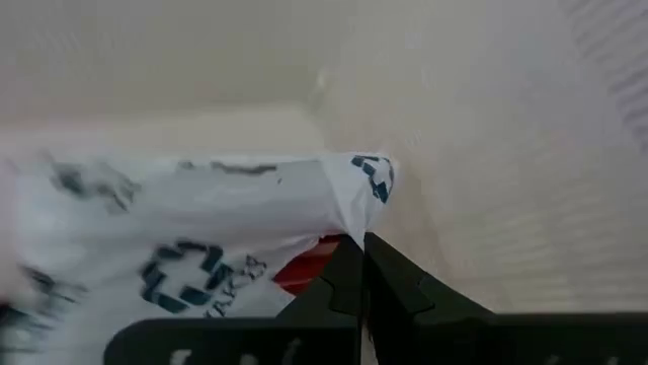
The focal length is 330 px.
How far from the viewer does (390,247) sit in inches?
3.62

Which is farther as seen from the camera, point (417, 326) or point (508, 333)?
point (417, 326)

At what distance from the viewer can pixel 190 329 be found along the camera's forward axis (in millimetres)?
35

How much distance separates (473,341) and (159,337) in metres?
0.036

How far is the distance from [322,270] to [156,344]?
0.045 m

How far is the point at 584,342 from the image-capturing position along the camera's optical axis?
0.035m

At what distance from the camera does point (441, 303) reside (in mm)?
61

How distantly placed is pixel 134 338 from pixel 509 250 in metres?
0.272

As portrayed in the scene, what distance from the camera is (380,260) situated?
0.273 feet

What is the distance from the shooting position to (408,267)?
0.078 meters

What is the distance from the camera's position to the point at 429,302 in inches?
2.42

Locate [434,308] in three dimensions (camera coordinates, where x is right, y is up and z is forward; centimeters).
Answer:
(2.0, -2.2, 5.9)

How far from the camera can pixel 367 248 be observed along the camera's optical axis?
9.1 centimetres

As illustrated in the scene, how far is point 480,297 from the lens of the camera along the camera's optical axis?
0.775 feet

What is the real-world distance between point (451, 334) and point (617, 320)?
18 millimetres

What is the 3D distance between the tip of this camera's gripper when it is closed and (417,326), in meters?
0.054

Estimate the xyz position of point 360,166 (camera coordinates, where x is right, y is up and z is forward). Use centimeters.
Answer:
(1.2, 0.7, 11.5)

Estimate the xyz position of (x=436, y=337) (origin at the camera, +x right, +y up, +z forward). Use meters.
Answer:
(0.016, -0.023, 0.049)

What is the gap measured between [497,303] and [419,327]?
0.221m

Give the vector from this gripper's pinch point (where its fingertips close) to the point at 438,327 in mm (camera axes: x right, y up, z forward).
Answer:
(7, -2, -61)

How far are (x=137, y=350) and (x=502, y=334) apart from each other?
0.040m
